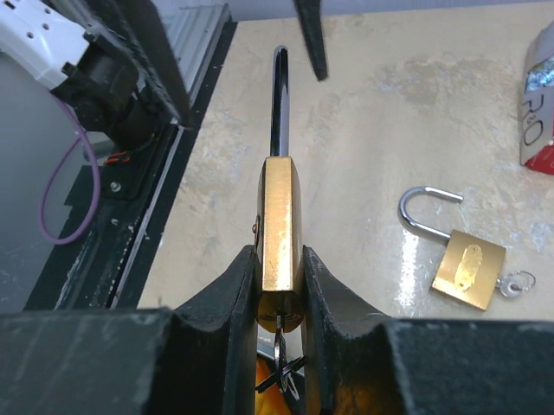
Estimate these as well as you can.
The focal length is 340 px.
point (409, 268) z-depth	13.7 inches.
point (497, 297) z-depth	12.6 inches.
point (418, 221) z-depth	14.4 inches.
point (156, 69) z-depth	5.7 inches.
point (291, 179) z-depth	4.2 inches.
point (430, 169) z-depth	15.3 inches.
